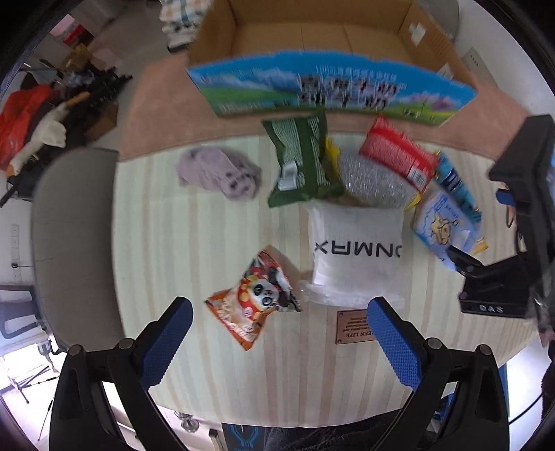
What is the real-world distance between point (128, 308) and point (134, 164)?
23.1 cm

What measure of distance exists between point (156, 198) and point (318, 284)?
0.242 metres

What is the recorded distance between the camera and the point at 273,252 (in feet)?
0.820

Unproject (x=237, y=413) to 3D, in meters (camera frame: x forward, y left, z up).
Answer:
(0.256, 0.068, -0.293)

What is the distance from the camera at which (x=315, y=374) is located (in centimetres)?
24.6

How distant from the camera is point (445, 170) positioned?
206 mm

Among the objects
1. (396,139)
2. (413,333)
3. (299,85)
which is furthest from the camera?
(396,139)

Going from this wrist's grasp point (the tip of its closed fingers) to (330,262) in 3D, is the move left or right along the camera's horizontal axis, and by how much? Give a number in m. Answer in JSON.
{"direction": "right", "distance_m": 0.048}

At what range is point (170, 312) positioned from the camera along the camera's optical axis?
0.300 ft

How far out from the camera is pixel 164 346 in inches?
2.99

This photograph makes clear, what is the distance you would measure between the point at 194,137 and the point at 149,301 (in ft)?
0.813

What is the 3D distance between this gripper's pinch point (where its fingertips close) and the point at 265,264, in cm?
11.8

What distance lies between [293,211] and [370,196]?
0.298 ft

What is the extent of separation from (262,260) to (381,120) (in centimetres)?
23.1

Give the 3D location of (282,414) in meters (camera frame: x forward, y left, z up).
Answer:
(0.250, -0.006, -0.284)

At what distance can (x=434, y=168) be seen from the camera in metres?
0.211

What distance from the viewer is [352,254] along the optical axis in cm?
18.8

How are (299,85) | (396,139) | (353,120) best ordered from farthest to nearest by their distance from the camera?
1. (353,120)
2. (396,139)
3. (299,85)

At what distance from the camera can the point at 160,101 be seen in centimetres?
26.6

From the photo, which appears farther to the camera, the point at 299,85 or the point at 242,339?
the point at 242,339

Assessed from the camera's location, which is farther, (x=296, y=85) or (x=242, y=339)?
(x=242, y=339)

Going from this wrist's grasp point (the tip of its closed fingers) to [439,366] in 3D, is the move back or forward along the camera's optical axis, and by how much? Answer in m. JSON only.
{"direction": "back", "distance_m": 0.080}

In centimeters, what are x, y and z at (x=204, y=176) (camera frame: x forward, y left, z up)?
(25.3, 9.5, 7.5)

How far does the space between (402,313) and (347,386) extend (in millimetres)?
133

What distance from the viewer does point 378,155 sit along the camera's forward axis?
0.704 ft

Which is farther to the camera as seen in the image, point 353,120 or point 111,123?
point 111,123

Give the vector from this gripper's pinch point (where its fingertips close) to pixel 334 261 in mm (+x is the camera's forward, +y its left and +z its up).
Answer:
(62, -52, 11)
